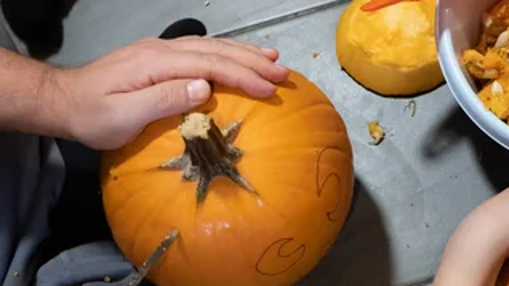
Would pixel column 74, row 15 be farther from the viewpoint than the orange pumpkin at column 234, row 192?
yes

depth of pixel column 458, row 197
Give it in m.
1.282 m

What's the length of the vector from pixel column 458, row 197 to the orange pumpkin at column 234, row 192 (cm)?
30.1 cm

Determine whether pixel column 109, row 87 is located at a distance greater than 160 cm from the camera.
no

